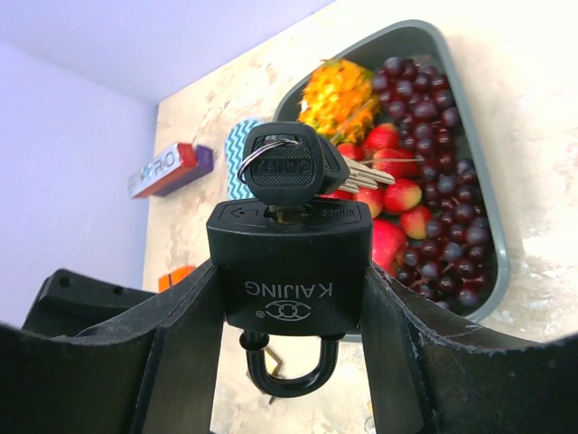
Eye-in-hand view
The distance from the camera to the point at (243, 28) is 637 mm.
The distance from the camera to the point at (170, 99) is 864 mm.
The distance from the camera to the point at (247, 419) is 556 mm.
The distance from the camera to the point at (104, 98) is 827 mm.
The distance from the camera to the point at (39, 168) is 712 mm.
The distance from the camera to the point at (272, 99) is 625 mm.
